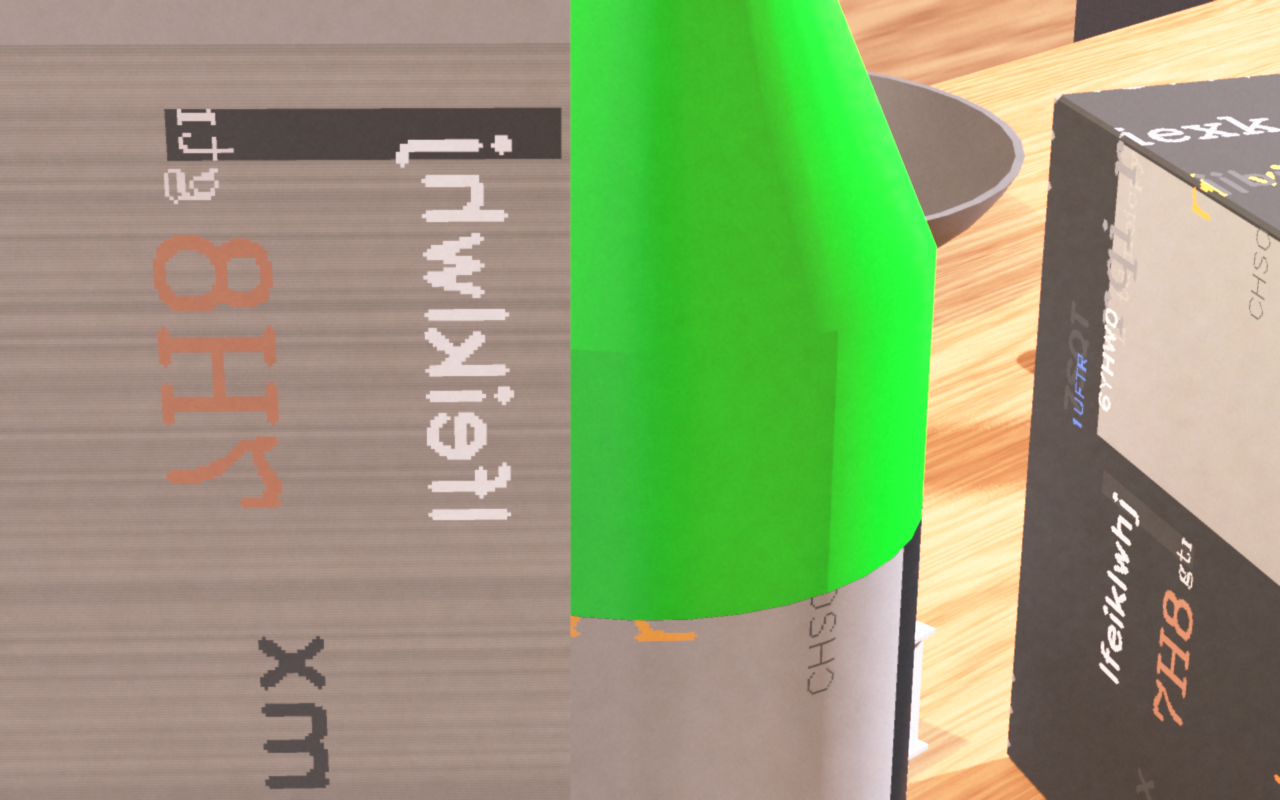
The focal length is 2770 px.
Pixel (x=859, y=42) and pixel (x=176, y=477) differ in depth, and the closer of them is pixel (x=176, y=477).
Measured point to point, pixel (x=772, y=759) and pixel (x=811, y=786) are 9 millimeters apart.
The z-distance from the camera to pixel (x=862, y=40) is 1339 millimeters.
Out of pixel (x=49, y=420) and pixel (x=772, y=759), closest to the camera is pixel (x=49, y=420).
